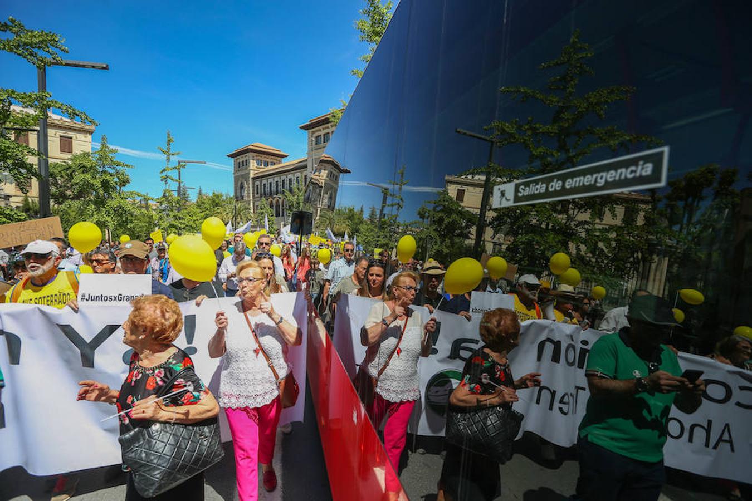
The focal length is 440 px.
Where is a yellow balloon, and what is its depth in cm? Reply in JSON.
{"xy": [193, 258], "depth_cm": 237.6}
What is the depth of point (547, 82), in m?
0.775
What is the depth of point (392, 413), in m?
1.342
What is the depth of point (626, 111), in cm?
64.1
